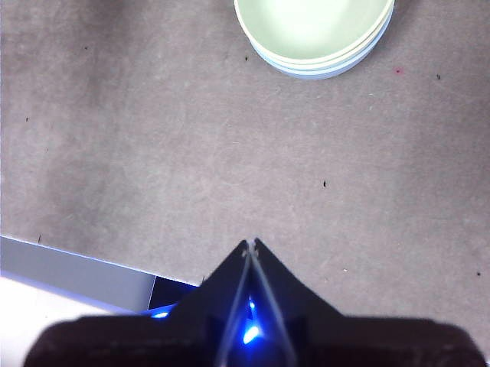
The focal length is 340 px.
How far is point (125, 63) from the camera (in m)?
0.428
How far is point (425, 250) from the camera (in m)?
0.321
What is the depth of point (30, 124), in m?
0.454
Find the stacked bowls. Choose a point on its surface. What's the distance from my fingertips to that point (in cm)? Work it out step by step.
Where the fingertips would meet: at (250, 248), depth ≈ 13.4 cm
Stacked bowls: at (314, 34), depth ≈ 36.6 cm
Ahead = object depth - fingertip depth = 36.6 - 13.4 = 23.2 cm
Right of the fingertips ≈ 6.7 cm
Down from the fingertips ≈ -18.2 cm
Straight-line distance = √(ahead² + right² + down²) = √(23.2² + 6.7² + (-18.2)²) = 30.2 cm
